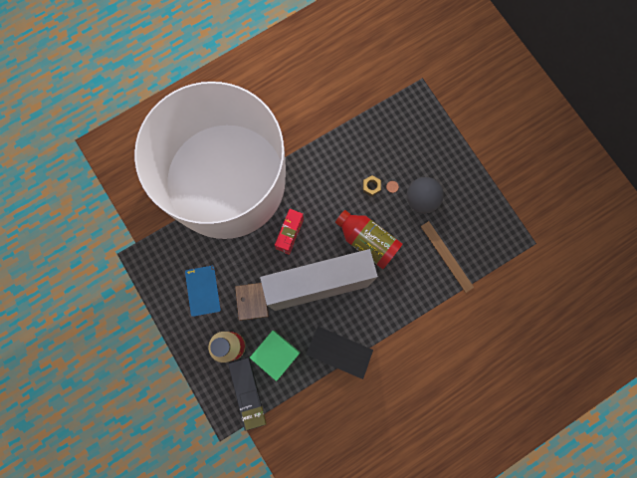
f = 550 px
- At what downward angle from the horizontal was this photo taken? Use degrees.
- 80°.
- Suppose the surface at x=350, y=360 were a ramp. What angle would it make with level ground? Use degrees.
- 26°.
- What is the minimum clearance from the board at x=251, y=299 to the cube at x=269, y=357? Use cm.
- 3 cm.
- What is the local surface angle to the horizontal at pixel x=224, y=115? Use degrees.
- 87°.
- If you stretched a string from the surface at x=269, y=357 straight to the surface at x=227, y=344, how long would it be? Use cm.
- 9 cm.
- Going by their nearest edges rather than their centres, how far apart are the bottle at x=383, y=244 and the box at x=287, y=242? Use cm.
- 6 cm.
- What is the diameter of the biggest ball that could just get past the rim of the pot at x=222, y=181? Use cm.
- 23 cm.
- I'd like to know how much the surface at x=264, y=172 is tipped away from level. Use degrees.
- 0°.
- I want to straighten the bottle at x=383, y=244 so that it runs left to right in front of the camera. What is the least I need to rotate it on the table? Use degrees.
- 38°.
